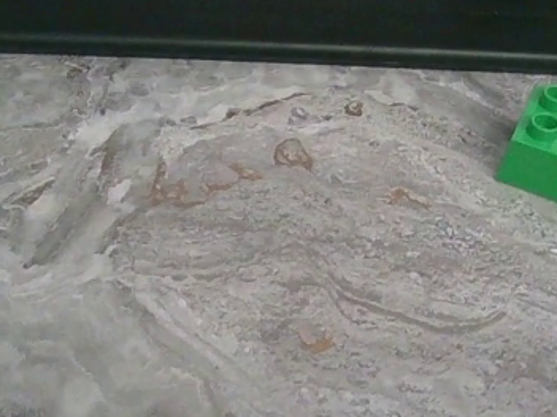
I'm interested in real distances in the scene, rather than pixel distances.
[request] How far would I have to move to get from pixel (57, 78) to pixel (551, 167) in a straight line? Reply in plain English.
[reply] They're about 0.187 m apart.
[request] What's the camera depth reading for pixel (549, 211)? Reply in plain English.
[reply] Pixel (549, 211) sits about 0.206 m away.
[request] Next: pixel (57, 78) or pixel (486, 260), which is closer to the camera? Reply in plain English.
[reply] Pixel (486, 260) is nearer.
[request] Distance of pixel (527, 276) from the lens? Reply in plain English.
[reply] It's about 0.189 m away.
